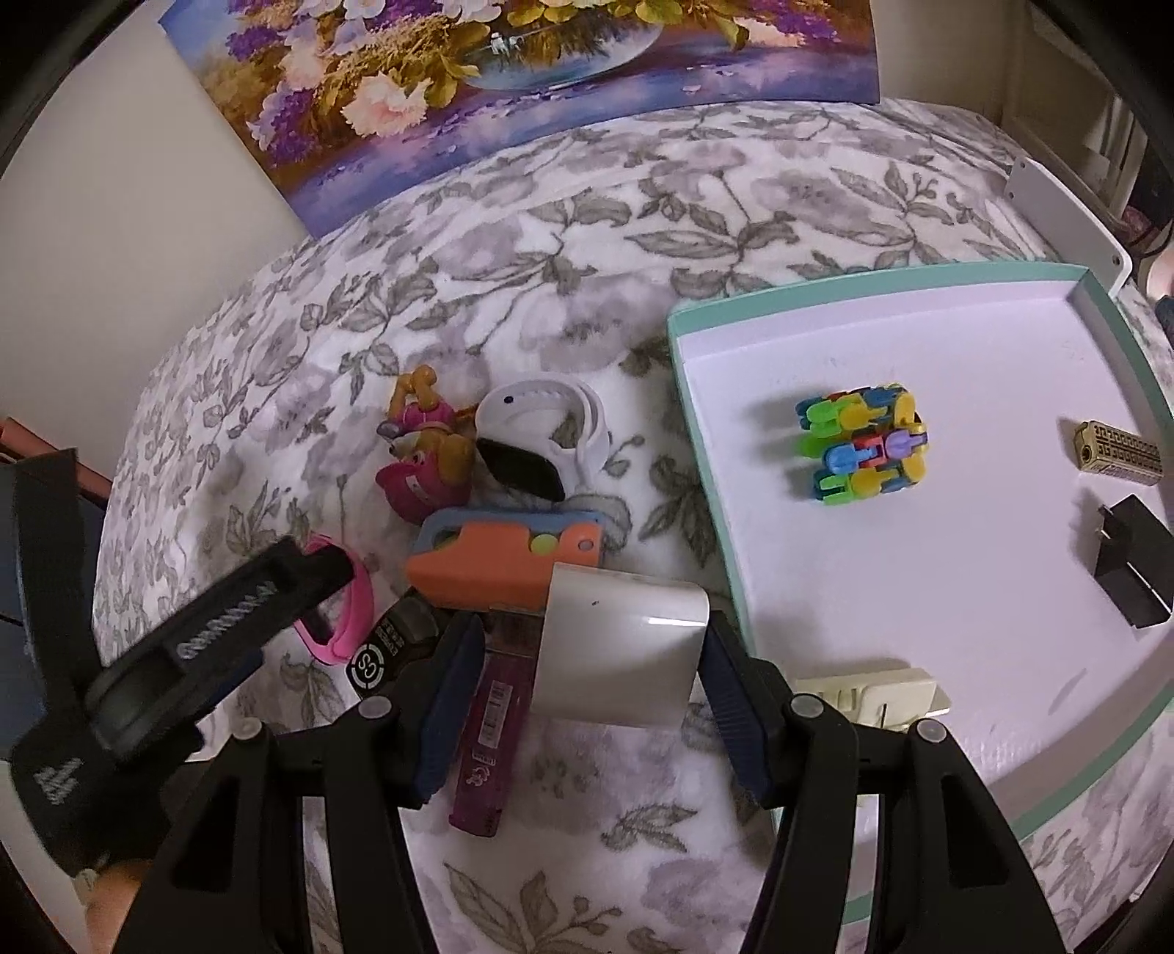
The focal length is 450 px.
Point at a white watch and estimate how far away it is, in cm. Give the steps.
Pixel: (523, 459)
Edges: (482, 457), (605, 423)
Span in pixels = √((605 - 482)² + (457 - 423)²) = 128 px
Physical span ≈ 5.0 cm
Distance from the camera = focal length × physical span / span in pixels = 450 × 5.0 / 128 = 17.6 cm
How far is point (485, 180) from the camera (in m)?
0.29
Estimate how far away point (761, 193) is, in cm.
20.9
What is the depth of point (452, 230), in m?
0.27
